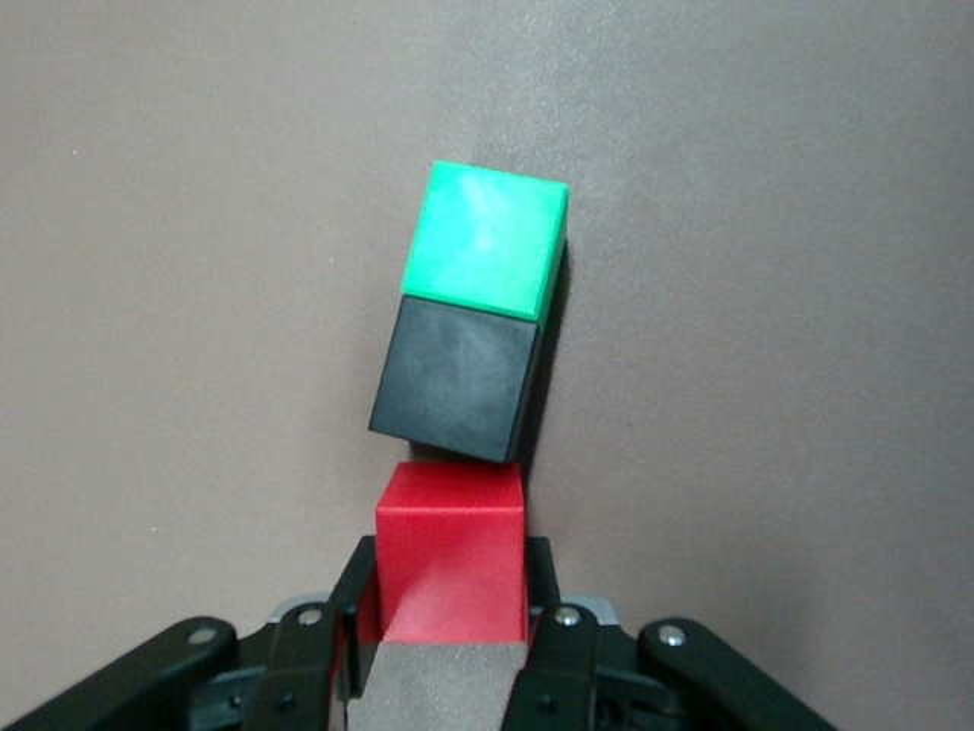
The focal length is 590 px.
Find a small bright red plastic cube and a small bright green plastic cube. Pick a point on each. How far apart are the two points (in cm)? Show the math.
Small bright red plastic cube: pixel (448, 517), depth ≈ 13.8 cm
Small bright green plastic cube: pixel (489, 244), depth ≈ 15.3 cm
Gap across the image ≈ 6.8 cm
Depth gap = 15.3 − 13.8 = 1.5 cm
Distance = √(gap across the image² + depth gap²) = √(6.8² + 1.5²) = 7.0 cm
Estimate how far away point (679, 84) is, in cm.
18.1
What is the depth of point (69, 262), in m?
0.206
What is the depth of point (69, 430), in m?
0.201
